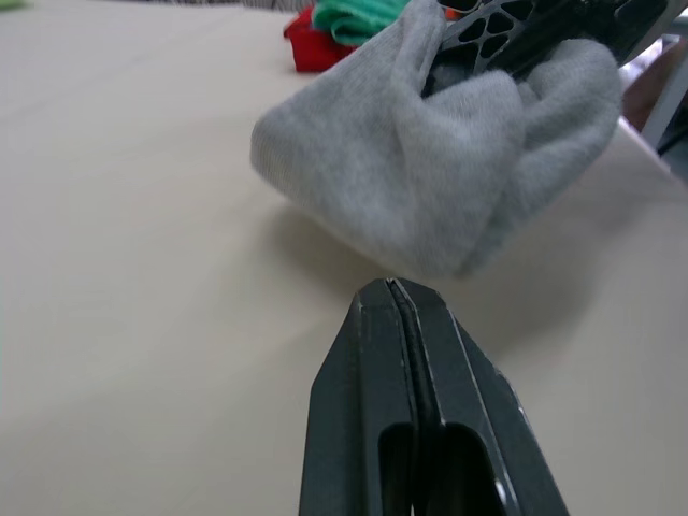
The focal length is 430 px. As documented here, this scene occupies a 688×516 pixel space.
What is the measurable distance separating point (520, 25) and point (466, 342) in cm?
12.1

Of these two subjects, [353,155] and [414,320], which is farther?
[353,155]

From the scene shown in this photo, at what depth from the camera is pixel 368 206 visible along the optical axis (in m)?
0.127

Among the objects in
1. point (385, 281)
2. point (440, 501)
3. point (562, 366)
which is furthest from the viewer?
point (562, 366)

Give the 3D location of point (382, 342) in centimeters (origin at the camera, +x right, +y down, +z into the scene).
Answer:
(0.6, 1.4, 6.7)

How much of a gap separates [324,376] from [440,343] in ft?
0.062

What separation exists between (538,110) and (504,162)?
0.023 meters

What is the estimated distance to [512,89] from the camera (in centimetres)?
11.7

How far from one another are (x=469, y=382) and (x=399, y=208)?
0.216 feet

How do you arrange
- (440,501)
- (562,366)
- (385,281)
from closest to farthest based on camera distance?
(440,501)
(385,281)
(562,366)

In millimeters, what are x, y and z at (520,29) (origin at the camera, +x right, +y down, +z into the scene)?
(59, -75, 138)

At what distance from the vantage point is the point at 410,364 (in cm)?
6.5

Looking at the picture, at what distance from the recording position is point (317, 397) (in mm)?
62

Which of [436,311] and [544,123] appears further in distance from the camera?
[544,123]

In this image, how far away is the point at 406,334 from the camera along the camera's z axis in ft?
0.229

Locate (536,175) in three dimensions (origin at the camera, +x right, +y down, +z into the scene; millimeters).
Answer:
(52, -22, 113)

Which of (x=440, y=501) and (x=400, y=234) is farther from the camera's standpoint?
(x=400, y=234)

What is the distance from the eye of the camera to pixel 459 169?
106 mm

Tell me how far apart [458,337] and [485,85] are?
0.270 ft

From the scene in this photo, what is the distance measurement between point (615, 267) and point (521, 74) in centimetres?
9.9

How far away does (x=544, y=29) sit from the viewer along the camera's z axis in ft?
0.454

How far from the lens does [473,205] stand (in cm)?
10.5

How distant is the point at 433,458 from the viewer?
0.190ft
